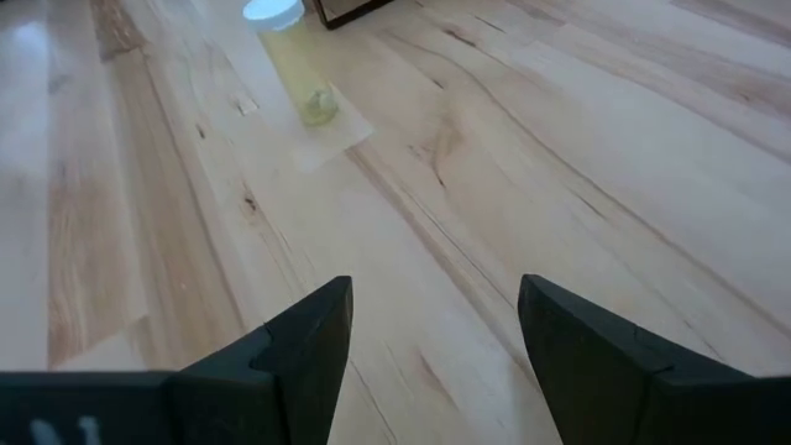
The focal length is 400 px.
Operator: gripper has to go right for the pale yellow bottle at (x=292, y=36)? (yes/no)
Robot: no
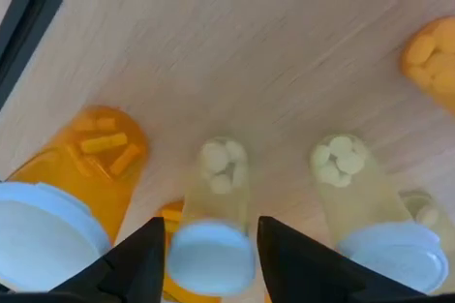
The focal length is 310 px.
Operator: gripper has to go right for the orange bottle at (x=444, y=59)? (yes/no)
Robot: yes
